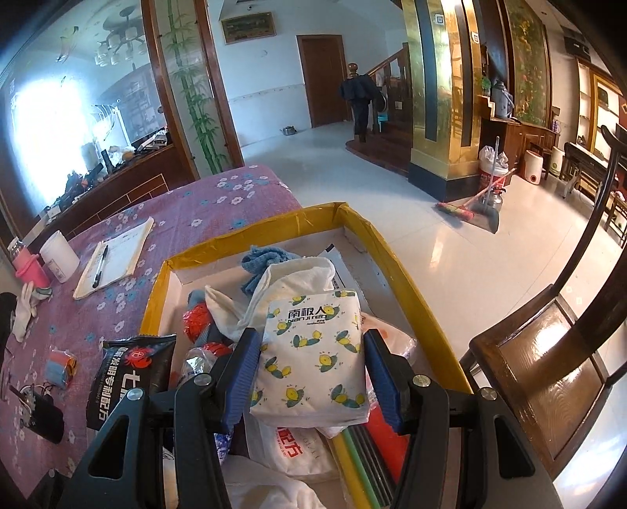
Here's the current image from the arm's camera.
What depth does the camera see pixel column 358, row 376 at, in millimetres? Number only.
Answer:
97
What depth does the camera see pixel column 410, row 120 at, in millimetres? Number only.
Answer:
2356
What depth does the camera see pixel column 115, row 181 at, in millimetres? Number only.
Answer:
807
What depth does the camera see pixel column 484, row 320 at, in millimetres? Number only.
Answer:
937
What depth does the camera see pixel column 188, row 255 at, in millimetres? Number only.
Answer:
259
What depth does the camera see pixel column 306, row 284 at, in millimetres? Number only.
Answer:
165
